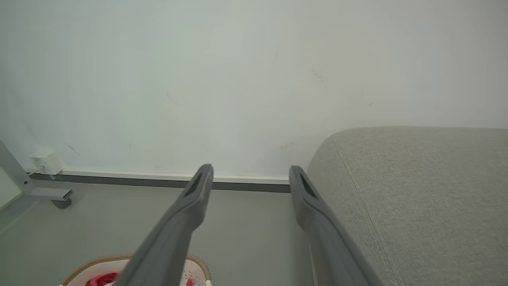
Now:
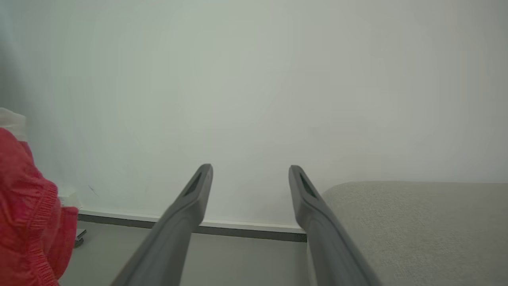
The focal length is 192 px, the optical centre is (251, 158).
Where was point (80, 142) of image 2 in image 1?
[48, 95]
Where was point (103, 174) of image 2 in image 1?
[81, 131]
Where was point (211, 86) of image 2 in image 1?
[191, 14]
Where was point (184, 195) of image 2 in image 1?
on the gripper
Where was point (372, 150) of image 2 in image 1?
[379, 93]
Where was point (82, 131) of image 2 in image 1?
[47, 81]
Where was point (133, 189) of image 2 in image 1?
[117, 146]
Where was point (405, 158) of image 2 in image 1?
[414, 102]
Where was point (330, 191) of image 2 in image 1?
[332, 138]
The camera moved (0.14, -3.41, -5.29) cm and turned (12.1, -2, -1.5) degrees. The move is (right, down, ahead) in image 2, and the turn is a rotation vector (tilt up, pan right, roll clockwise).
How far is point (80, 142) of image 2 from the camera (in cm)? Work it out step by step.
Match in image 1: (48, 95)
Lens distortion: too large to triangulate
Depth ~ 73.4 cm
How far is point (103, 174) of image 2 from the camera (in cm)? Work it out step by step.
Match in image 1: (81, 131)
Lens distortion: small
Corrected for the turn = (81, 131) rotated by (-12.1, 2, 1.5) degrees = (94, 168)
Disparity in x = 94 - 103 = -9 px, too small to triangulate
Depth ~ 77.7 cm
